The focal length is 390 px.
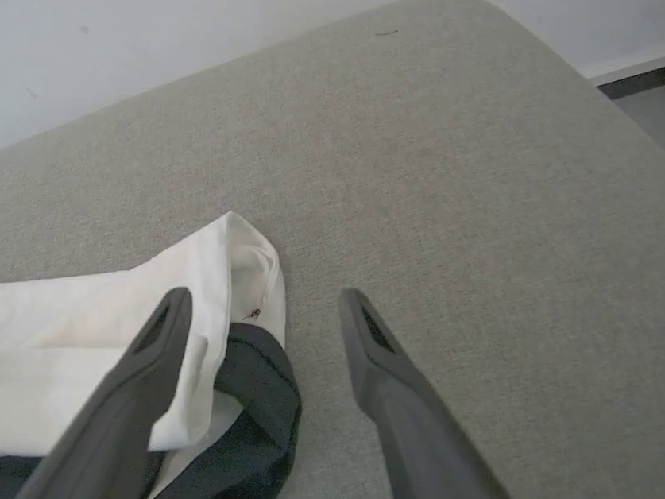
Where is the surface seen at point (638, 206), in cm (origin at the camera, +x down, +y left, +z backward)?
(-2.3, -16.3, -23.3)

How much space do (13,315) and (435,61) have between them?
0.374 m

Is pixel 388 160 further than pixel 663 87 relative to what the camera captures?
No

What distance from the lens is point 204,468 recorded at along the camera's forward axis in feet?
0.545

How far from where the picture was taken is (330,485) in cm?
17.3

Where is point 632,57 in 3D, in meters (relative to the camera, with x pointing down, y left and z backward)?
(-0.323, -0.501, -0.718)

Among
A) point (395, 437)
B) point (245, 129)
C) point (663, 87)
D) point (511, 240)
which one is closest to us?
point (395, 437)

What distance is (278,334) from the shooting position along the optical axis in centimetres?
20.8

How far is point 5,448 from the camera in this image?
0.158 m

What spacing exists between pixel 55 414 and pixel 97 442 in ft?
0.479

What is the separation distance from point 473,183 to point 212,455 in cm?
21.2

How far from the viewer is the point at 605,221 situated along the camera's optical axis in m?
0.230

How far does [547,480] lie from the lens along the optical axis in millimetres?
167

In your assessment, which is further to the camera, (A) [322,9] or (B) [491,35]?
(A) [322,9]

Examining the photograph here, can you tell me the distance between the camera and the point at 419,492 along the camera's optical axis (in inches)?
2.62

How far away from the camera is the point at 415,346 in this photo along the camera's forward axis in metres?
0.202

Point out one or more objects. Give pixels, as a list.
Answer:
- garment (0, 363)

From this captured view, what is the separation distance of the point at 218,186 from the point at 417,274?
0.152m
